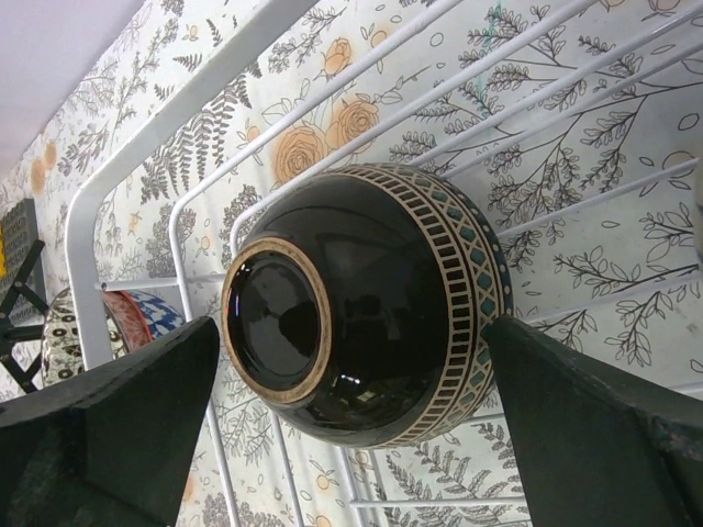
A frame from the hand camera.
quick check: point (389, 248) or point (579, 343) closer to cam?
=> Of point (389, 248) and point (579, 343), the lower depth value goes to point (389, 248).
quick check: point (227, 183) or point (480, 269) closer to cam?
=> Of point (227, 183) and point (480, 269), the lower depth value goes to point (480, 269).
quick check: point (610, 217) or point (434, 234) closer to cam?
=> Of point (610, 217) and point (434, 234), the lower depth value goes to point (434, 234).
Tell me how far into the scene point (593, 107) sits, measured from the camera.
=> Relative to the camera, point (593, 107) sits at a depth of 17.1 cm.
